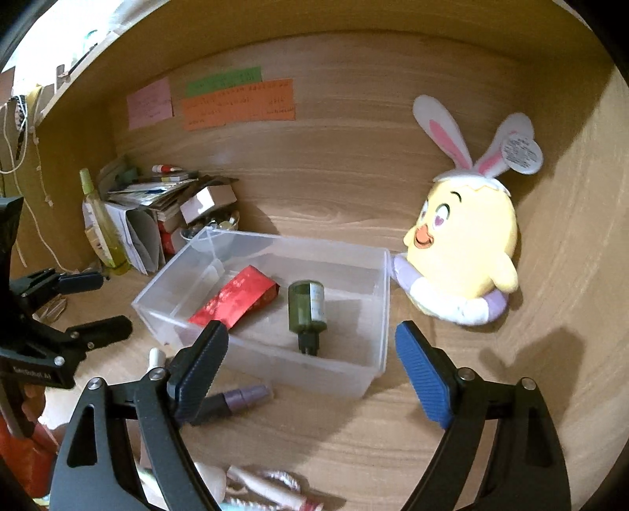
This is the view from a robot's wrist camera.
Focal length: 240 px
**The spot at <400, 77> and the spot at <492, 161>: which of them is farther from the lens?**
The spot at <400, 77> is the more distant one.

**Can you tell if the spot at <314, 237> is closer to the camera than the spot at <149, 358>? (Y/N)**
N

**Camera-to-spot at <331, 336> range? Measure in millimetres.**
It's roughly 275mm from the lens.

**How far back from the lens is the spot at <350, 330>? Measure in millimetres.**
Somewhere near 279mm.

